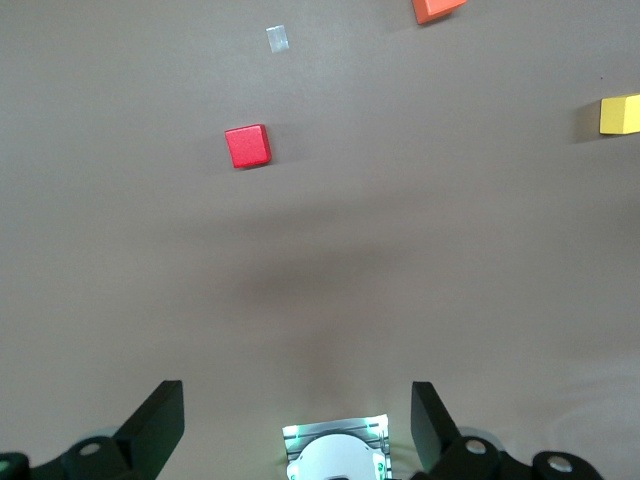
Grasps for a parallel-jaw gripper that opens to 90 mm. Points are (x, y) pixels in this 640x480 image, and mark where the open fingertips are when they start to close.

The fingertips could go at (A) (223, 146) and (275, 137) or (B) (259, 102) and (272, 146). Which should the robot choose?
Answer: A

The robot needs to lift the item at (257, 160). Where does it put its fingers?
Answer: [[225, 150], [274, 140]]

